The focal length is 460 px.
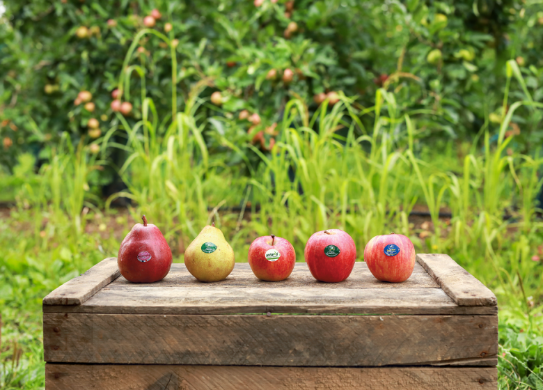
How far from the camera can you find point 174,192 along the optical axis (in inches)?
91.4

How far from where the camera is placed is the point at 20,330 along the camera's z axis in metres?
1.93

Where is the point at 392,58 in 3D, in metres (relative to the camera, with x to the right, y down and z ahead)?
(0.87, -0.99, 3.30)

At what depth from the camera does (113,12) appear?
350cm

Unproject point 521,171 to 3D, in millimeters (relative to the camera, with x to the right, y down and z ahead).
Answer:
(1807, -169, 3314)

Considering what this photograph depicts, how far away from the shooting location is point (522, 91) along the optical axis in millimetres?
2906

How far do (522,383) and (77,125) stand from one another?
313 centimetres

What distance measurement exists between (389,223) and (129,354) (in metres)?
1.71

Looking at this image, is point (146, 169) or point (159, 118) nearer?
point (146, 169)

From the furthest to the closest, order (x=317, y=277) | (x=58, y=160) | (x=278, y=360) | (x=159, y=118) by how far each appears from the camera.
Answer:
(x=159, y=118) > (x=58, y=160) > (x=317, y=277) > (x=278, y=360)

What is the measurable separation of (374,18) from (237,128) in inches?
58.1

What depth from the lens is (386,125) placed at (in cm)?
279

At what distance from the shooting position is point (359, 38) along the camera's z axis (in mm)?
3176

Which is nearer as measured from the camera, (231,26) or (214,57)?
(231,26)

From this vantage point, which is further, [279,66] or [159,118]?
[159,118]

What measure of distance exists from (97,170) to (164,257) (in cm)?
268

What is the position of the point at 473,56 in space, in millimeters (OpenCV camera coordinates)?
(1237, -848, 2811)

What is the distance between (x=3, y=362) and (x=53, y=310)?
72 centimetres

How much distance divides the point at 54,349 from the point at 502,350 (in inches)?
50.0

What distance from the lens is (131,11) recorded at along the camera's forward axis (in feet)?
11.1

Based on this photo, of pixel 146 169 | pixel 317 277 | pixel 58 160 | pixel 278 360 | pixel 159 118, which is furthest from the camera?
pixel 159 118

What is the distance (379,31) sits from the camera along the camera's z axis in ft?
11.0

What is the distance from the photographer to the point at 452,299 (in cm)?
103
